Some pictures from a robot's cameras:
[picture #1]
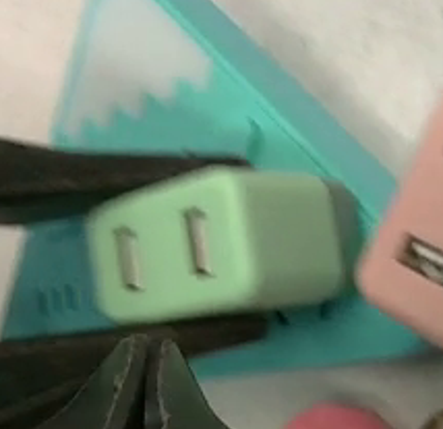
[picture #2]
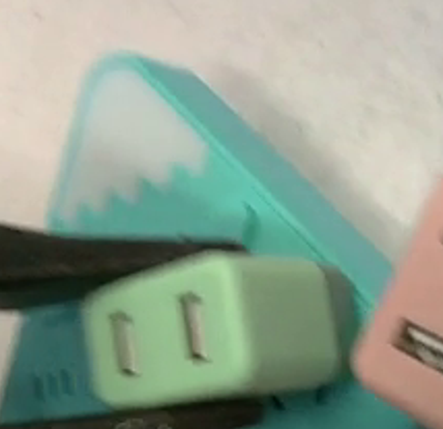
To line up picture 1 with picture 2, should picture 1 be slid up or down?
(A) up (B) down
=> B
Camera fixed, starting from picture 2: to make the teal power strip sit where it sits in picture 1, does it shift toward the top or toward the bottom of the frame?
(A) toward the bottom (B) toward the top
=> B
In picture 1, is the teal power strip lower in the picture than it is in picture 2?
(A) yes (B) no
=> B
